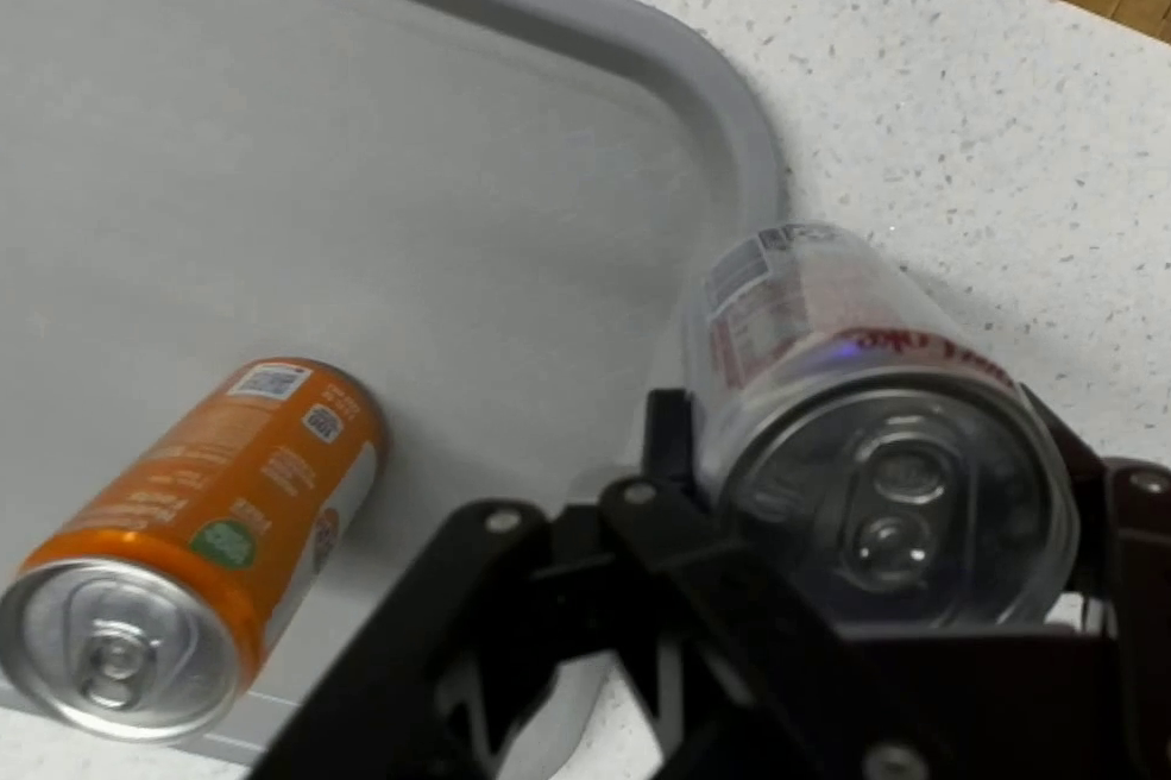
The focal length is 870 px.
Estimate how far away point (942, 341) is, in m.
0.13
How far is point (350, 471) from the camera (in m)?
0.26
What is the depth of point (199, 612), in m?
0.19
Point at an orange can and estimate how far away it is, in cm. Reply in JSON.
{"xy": [145, 609], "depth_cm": 19.0}
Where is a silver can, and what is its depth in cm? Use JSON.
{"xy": [880, 466], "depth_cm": 13.2}
